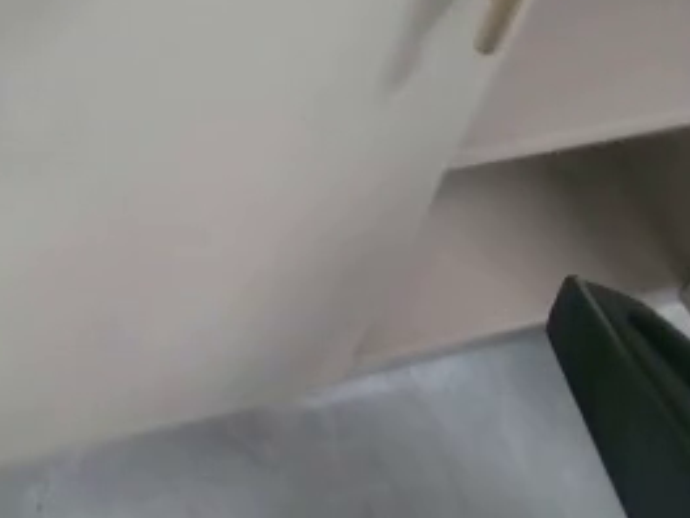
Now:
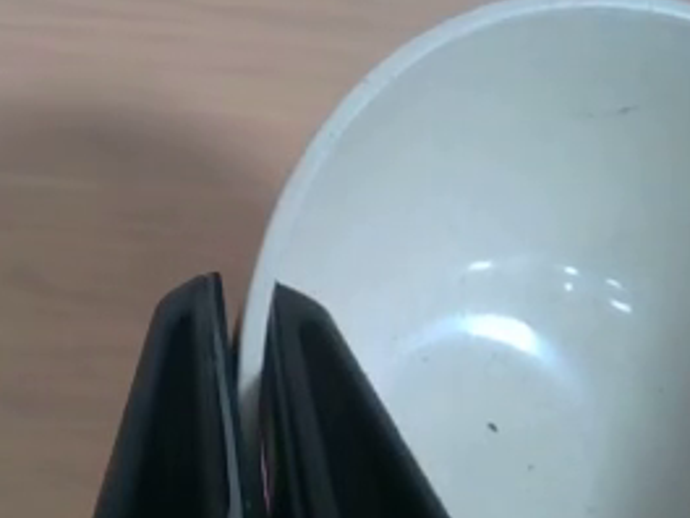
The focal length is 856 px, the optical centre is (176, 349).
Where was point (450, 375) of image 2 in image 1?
out of view
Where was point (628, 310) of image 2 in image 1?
out of view
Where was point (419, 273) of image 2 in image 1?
out of view
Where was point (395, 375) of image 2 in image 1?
out of view
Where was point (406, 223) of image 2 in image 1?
out of view
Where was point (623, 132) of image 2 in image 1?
out of view
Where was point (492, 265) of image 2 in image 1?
out of view
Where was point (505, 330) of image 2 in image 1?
out of view
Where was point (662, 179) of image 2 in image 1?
out of view
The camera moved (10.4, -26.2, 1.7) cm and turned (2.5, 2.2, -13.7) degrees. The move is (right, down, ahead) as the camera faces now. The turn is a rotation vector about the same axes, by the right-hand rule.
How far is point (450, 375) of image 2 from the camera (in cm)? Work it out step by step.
In image 1: out of view, so can't triangulate
Estimated depth ~ 17.5 cm
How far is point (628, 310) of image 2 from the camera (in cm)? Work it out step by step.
In image 1: out of view, so can't triangulate
Estimated depth ~ 17.7 cm
